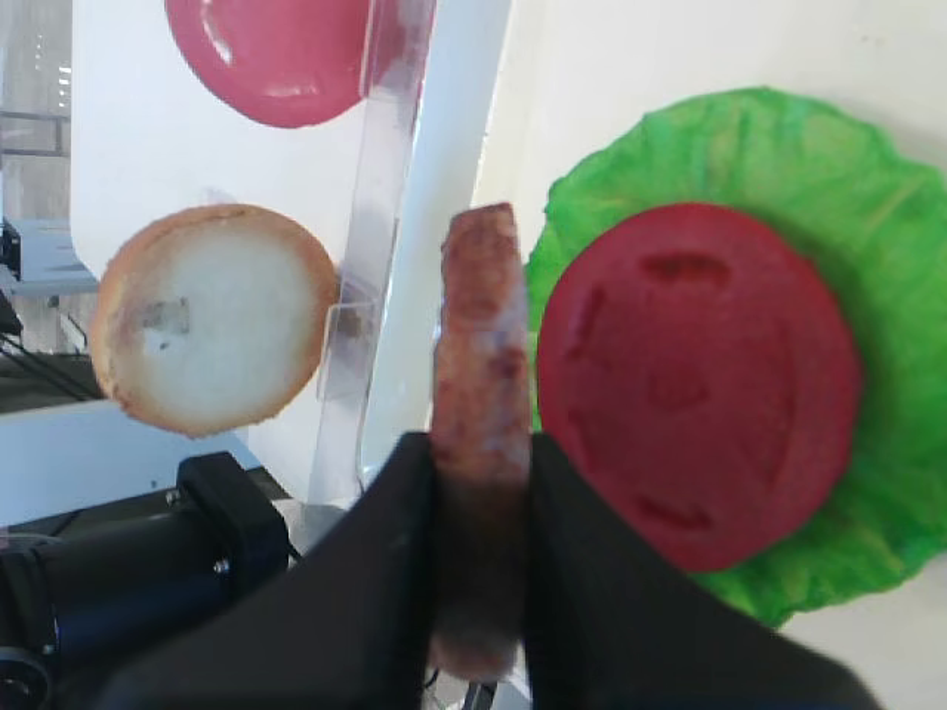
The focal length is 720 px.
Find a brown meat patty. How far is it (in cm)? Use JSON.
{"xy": [481, 326], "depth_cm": 10.5}
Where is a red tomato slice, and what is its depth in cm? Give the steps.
Pixel: (697, 400)
Edges: (582, 254), (825, 498)
Span in the image = √((825 − 582)² + (498 − 254)²) = 344 px
Actual span ≈ 7.8 cm
Depth = focal length × actual span ÷ span in the image = 720 × 7.8 ÷ 344 = 16.3 cm
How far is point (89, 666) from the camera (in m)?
0.377
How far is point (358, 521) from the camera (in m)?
0.088
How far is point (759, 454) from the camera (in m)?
0.151
